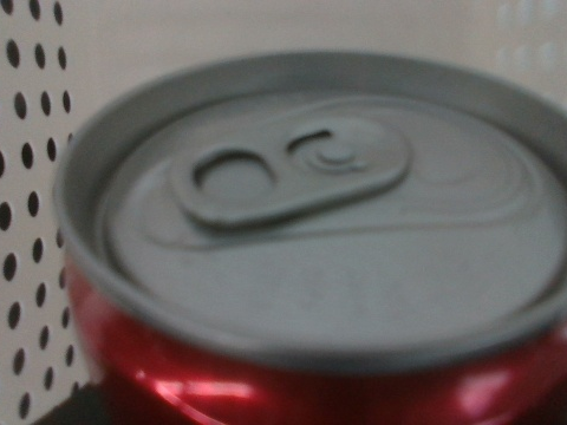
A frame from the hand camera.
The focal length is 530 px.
The surface at (134,183) and the surface at (137,360): which is further from the camera?

the surface at (134,183)

The surface at (93,87) or the red can @ (339,247): which one is nearer the camera?

the red can @ (339,247)

The surface at (468,122) and the surface at (233,279): which is further from the camera?

the surface at (468,122)

Less than 30 cm from the camera: is that where the surface at (64,259) is? True or false?

true

What's the depth of the surface at (432,135) in this frame (centimeters)?

approximately 21.9 cm

The red can @ (339,247) and the surface at (64,259): distance (centimeters)?

approximately 9.7 cm

